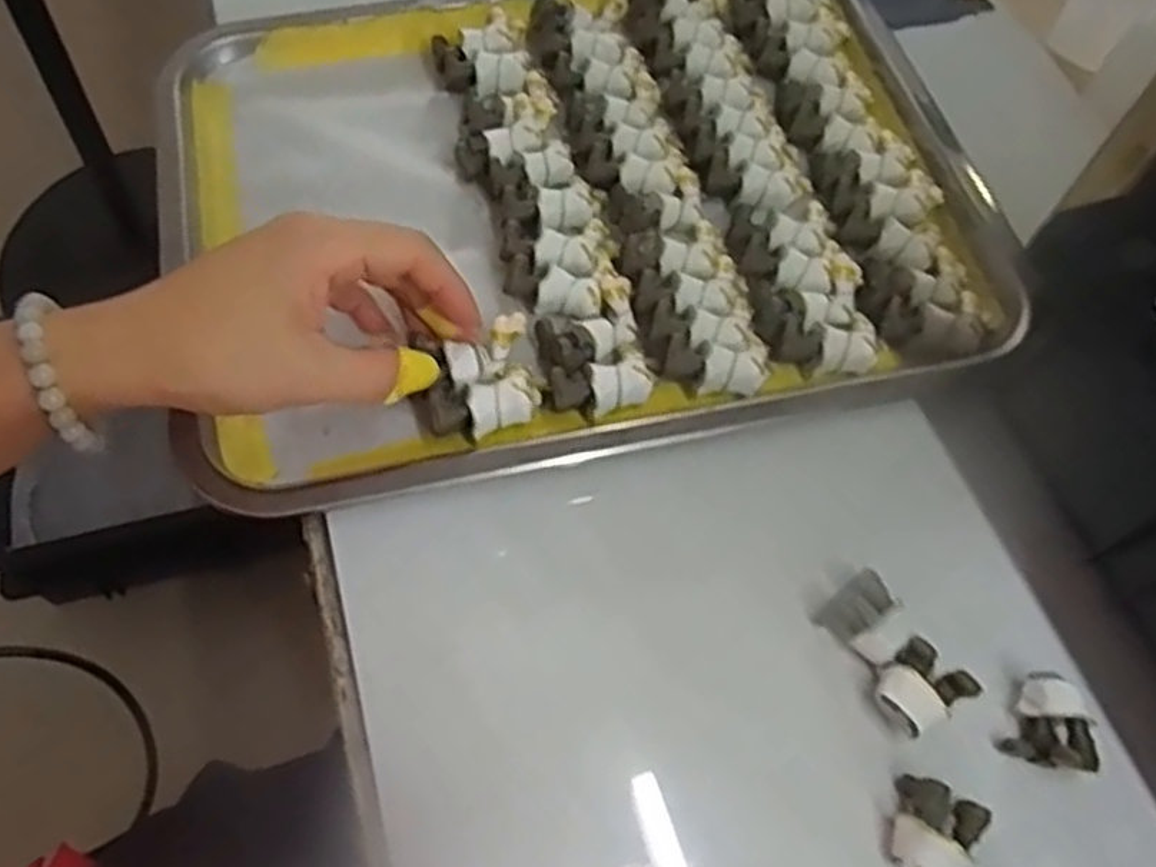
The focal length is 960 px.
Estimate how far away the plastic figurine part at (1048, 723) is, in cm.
31.1
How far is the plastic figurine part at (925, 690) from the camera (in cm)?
31.6
